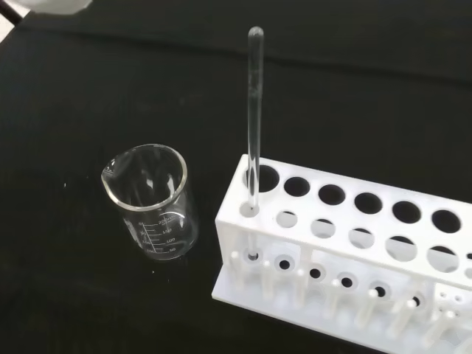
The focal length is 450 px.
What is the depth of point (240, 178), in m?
0.375
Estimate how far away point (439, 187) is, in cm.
46.2
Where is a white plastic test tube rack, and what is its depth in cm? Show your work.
Position in the image: (328, 274)
Edges: (333, 335), (366, 181)
Span in pixels = sqrt((366 - 333)^2 + (335 - 181)^2) = 157 px
Actual span: about 13.1 cm
Depth = focal length * actual span / span in pixels = 450 * 13.1 / 157 = 37.5 cm
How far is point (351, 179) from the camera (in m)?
0.366
